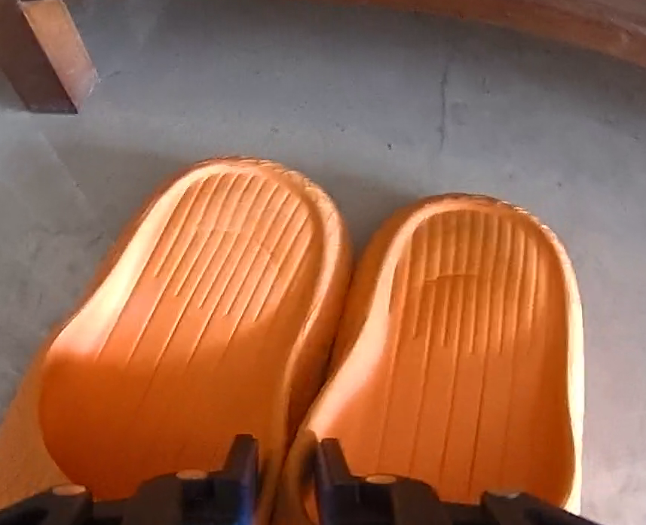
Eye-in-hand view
Estimate how far from the lens the spot at pixel (177, 78) is.
a. 25.6 cm b. 41.7 cm
Answer:
a
Estimate how far from the lens the spot at pixel (604, 89) is.
a. 44.9 cm b. 25.4 cm c. 79.4 cm
Answer:
b
I'd like the distance from the camera to the spot at pixel (81, 202).
a. 10.4 cm b. 22.7 cm c. 4.8 cm d. 2.2 cm
Answer:
b
Find the distance between the spot at pixel (534, 89) and the camera.
a. 45.0 cm b. 25.1 cm c. 80.7 cm
Answer:
b
Compute the norm of the vector from the spot at pixel (534, 89) to the spot at pixel (604, 89).
a. 4.2 cm b. 1.5 cm c. 2.5 cm
Answer:
a
